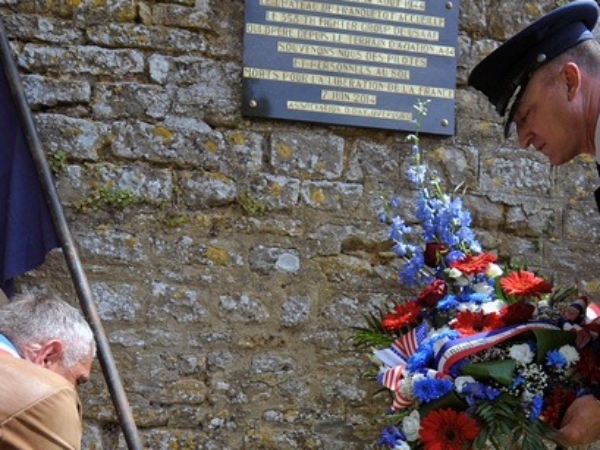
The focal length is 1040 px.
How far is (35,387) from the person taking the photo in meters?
2.24

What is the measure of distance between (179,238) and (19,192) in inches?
22.9

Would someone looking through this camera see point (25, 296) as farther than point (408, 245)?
No

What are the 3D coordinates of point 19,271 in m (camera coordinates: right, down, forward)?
(-0.94, 0.16, 3.53)

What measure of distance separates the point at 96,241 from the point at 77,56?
2.24 ft

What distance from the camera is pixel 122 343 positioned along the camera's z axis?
12.2ft

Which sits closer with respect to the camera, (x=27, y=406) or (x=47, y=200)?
(x=27, y=406)

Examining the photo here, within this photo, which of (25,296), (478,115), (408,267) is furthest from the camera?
(478,115)

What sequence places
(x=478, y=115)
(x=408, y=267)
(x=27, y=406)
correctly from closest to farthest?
1. (x=27, y=406)
2. (x=408, y=267)
3. (x=478, y=115)

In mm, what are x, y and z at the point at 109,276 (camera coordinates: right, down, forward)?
(-678, 183, 3733)

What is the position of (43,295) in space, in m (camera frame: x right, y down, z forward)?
(-0.66, 0.18, 2.70)

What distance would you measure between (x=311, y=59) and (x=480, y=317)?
60.5 inches

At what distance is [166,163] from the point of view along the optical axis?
3.83 metres

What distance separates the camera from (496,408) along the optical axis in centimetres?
264

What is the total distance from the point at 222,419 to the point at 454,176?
4.23ft

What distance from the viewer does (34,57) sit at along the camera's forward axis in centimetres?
380

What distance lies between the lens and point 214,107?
3.90m

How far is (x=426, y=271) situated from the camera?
3457mm

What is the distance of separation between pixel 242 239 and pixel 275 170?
0.94 feet

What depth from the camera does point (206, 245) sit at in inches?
150

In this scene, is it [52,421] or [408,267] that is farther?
[408,267]

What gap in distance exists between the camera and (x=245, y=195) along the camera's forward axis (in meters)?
3.86

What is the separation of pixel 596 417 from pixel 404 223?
1515mm
